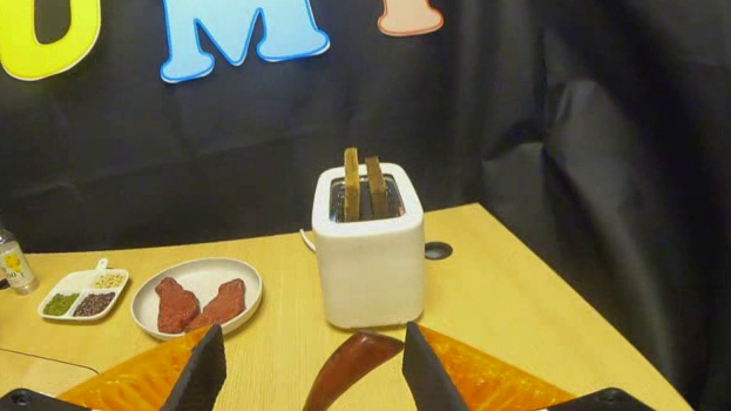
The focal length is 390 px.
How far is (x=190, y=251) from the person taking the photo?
65.8 cm

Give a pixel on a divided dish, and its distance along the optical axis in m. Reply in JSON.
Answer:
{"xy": [85, 292], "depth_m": 0.499}

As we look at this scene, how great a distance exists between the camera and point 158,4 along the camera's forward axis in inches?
23.85

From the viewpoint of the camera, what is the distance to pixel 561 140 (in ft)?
2.593

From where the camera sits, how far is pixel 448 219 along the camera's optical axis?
2.207 ft

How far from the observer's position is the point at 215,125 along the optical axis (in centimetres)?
73.8

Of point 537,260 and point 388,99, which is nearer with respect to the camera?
point 537,260

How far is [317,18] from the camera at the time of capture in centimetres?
71.8

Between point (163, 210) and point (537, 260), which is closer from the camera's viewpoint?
point (537, 260)

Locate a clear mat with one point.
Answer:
[7,371]

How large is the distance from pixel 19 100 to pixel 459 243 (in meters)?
0.986

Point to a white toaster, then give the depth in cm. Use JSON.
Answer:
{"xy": [367, 260], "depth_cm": 38.4}

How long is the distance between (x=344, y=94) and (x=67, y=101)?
2.085 feet

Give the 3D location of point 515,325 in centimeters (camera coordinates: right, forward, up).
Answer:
(18.1, 40.1, -16.3)

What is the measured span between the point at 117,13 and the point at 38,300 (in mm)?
702

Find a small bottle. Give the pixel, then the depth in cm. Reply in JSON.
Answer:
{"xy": [7, 250], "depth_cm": 45.3}

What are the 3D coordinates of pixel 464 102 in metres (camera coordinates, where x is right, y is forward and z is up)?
(0.247, 0.869, 0.276)

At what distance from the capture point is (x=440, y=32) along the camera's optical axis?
80.2 centimetres

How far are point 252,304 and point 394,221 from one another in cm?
23.1

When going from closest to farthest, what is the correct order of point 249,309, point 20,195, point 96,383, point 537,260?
point 96,383
point 249,309
point 537,260
point 20,195

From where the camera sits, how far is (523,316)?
413 millimetres
